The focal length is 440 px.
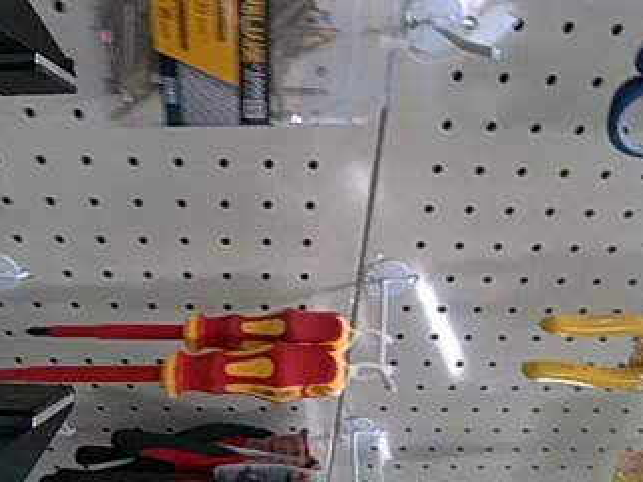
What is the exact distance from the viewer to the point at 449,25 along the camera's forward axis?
0.823 ft

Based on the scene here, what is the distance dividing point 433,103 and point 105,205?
8.68 inches

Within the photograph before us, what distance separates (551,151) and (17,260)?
37.4 centimetres

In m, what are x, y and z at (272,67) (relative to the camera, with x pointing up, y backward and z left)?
(0.067, -0.165, 0.019)

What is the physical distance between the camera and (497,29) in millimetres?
258

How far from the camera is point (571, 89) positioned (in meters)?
0.281

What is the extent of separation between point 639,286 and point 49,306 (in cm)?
45.7

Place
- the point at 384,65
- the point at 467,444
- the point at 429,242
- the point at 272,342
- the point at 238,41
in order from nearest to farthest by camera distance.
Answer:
the point at 238,41 < the point at 384,65 < the point at 272,342 < the point at 429,242 < the point at 467,444

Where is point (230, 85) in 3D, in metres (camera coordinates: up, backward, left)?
(0.060, -0.165, 0.036)

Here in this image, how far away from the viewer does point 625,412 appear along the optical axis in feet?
1.444

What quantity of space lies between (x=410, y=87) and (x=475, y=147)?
0.061 meters

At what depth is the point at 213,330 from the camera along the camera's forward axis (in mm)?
257

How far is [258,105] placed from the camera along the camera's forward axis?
0.562 feet

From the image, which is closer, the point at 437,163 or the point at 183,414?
the point at 437,163

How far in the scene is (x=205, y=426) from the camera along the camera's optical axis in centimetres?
36.7

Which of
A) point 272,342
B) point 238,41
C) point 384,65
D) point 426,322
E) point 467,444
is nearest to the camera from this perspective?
point 238,41

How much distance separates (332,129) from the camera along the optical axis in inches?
10.77

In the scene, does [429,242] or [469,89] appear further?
[429,242]

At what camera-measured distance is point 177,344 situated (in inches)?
13.62

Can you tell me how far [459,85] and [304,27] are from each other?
141 millimetres

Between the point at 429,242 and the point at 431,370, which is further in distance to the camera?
the point at 431,370

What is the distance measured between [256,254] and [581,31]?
0.241 meters

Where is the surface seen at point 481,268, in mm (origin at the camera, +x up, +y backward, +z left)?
(-20, -338, -118)
